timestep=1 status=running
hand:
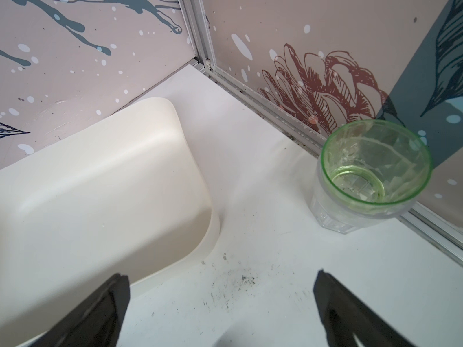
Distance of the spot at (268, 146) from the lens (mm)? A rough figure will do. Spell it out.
Three hundred thirty-one millimetres
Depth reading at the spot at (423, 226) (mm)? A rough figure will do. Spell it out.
Two hundred sixty-nine millimetres
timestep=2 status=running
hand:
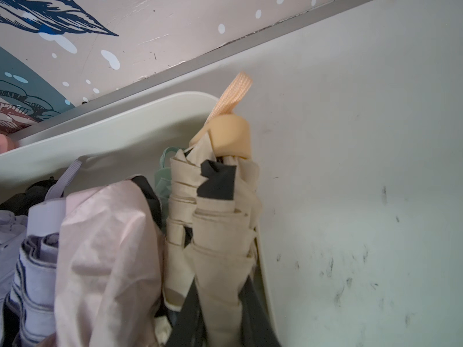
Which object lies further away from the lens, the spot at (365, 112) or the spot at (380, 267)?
The spot at (365, 112)
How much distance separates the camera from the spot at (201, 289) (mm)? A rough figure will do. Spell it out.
Sixty-eight millimetres
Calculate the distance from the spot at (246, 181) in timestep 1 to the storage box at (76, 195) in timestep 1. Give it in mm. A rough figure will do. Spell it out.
Three hundred nine millimetres
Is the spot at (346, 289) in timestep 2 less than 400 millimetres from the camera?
Yes
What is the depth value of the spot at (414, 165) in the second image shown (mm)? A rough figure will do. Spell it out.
One hundred seventy-four millimetres
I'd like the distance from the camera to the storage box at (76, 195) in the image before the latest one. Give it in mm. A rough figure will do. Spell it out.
Three hundred thirty-seven millimetres
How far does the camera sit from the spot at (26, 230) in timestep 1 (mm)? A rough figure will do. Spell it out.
Three hundred eighteen millimetres
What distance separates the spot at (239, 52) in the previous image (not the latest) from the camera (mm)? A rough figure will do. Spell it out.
Four hundred twenty-four millimetres
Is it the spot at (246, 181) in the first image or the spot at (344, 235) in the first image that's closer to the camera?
The spot at (344, 235) in the first image
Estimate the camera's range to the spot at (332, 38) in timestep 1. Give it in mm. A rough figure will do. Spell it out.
Two hundred fifty-seven millimetres
